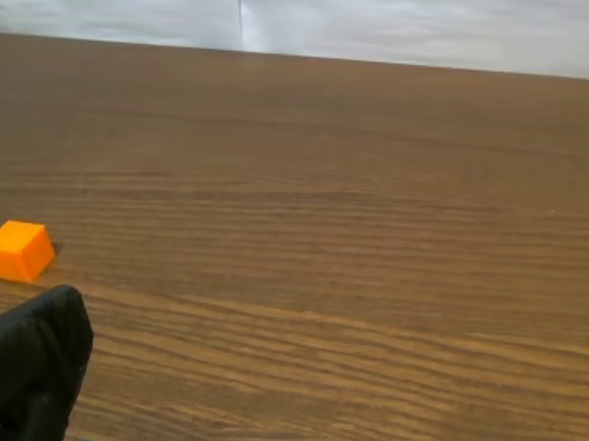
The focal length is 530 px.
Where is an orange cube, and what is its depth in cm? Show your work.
Position in the image: (17, 249)
Edge pixels: (5, 224), (33, 280)
Span in pixels = sqrt((33 - 5)^2 + (280 - 224)^2) = 63 px
Actual span ≈ 4.0 cm
Distance from the camera = focal length * actual span / span in pixels = 530 * 4.0 / 63 = 33.7 cm
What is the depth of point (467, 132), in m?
0.499
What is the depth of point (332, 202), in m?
0.407
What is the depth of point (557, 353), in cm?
29.4
